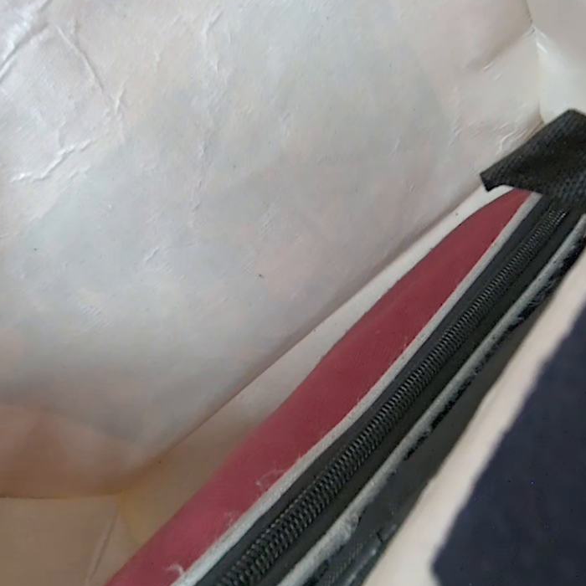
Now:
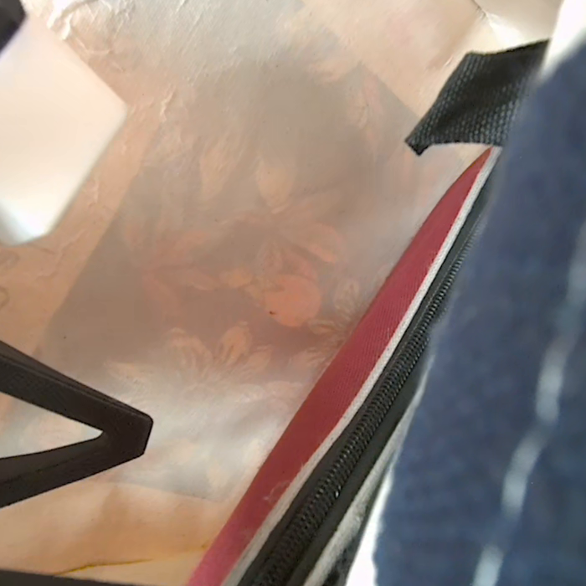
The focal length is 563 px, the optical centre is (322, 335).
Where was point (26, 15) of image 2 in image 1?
moved
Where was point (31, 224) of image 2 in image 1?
moved
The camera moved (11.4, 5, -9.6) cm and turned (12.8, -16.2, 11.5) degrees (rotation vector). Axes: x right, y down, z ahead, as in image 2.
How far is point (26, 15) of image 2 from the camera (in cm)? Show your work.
Same point in image 1: it moved, so can't triangulate
Estimated depth ≈ 8.3 cm
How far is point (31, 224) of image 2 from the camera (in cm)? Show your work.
Same point in image 1: it moved, so can't triangulate
Estimated depth ≈ 9.0 cm
